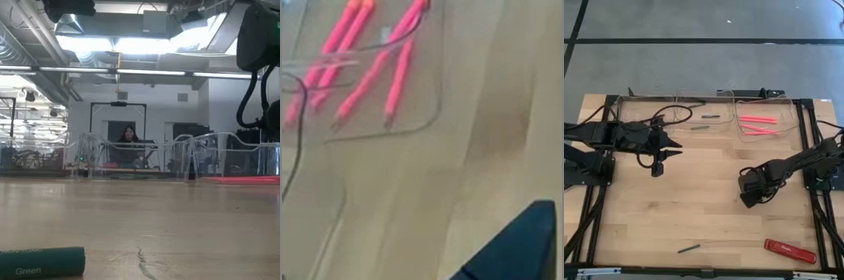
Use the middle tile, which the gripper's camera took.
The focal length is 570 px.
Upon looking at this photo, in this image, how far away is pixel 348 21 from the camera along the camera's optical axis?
61.0 centimetres

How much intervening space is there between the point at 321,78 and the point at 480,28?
6.19 inches

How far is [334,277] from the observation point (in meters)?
0.431

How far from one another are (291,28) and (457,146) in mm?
245

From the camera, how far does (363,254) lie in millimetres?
437

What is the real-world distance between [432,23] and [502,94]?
128mm

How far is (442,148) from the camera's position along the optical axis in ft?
1.581

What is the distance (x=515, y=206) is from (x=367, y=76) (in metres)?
0.202

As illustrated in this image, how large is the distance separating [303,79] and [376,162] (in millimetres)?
130

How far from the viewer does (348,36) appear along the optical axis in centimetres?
59.5

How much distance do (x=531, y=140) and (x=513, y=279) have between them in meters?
0.401

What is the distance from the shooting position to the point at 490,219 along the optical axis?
1.403 feet

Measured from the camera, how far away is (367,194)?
1.542 ft

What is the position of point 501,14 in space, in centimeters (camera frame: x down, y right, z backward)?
(-12.7, 8.1, -57.2)

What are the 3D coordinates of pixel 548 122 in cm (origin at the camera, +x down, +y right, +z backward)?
(-1.5, 10.7, -47.3)

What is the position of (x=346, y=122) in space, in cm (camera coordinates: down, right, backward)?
(-1.6, -6.3, -52.4)

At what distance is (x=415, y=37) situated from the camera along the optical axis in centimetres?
57.7

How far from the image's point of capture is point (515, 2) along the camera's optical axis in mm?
580
